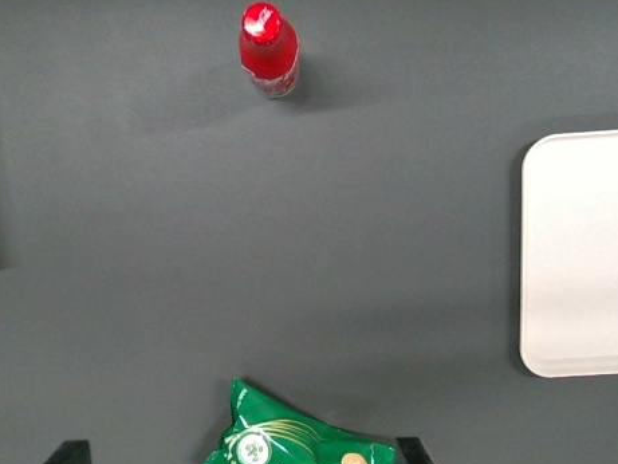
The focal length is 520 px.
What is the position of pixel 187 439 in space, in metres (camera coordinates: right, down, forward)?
(-0.147, 0.249, 0.598)

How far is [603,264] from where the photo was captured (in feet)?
1.925

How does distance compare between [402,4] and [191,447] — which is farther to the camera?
[191,447]

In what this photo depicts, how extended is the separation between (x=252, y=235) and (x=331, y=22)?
237 mm

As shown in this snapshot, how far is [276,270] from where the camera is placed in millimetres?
581

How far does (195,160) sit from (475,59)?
312mm

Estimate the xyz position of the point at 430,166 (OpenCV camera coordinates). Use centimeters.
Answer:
(13.0, -6.9, 57.4)

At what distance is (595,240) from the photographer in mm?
584

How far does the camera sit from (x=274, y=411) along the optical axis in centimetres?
56.8

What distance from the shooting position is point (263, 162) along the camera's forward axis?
56.9cm

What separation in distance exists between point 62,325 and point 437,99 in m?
0.488

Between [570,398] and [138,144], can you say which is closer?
[138,144]

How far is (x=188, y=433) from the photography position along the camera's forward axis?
23.53 inches

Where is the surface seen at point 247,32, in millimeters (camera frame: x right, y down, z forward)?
(-44, -138, 373)

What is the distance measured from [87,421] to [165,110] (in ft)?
1.234

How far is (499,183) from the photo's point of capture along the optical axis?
1.895ft

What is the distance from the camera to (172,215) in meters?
0.572

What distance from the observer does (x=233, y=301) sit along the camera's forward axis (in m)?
0.583

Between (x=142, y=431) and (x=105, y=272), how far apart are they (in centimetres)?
19.6

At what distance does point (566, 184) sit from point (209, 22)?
0.415m
